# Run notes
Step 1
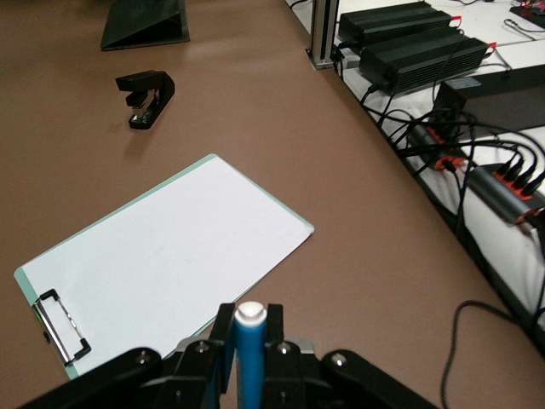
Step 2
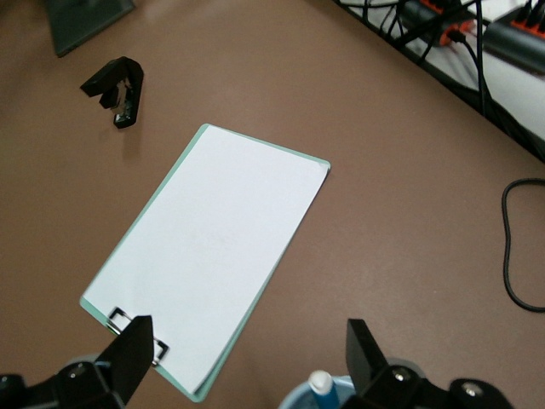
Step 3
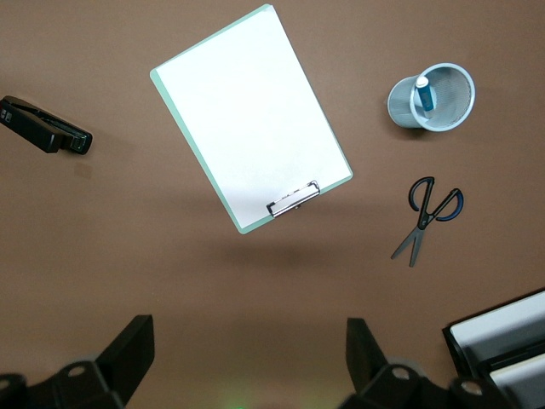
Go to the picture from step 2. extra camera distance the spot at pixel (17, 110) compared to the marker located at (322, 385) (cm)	49.4
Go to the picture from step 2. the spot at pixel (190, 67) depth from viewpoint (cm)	58.5
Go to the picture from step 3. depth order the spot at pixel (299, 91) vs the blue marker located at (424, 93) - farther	spot at pixel (299, 91)
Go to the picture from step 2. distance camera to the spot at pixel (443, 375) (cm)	28.5
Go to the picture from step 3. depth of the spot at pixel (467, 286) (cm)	60.6
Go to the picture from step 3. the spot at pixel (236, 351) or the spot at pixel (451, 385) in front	spot at pixel (451, 385)
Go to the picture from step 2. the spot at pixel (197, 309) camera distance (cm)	37.8
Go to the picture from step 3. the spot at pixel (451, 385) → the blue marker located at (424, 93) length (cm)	44.0
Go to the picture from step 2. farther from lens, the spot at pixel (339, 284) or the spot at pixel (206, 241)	spot at pixel (206, 241)
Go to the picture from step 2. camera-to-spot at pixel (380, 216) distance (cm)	36.4
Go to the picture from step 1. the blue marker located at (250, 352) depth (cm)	14.6
